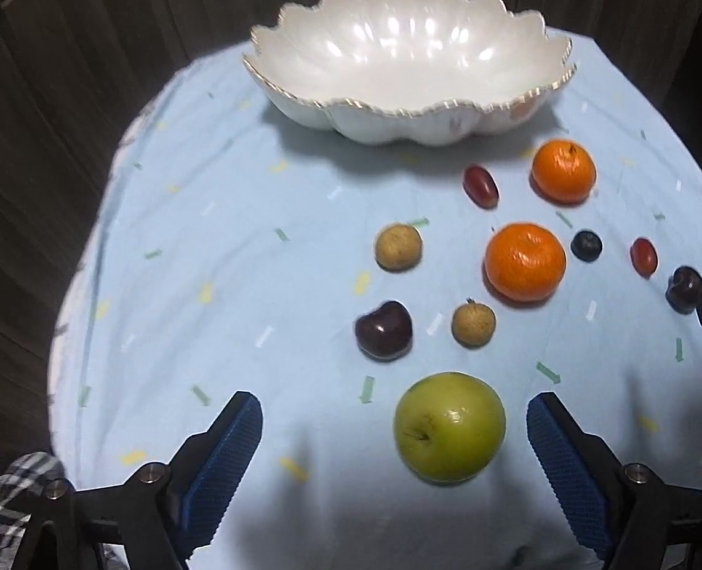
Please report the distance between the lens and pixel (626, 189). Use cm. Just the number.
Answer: 23.1
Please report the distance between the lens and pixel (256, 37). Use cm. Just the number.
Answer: 28.1
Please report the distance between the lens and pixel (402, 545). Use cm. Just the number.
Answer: 14.3
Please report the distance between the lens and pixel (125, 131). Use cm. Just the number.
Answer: 66.0
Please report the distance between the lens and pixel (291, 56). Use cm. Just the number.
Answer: 31.6
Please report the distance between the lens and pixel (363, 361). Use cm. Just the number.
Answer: 19.5
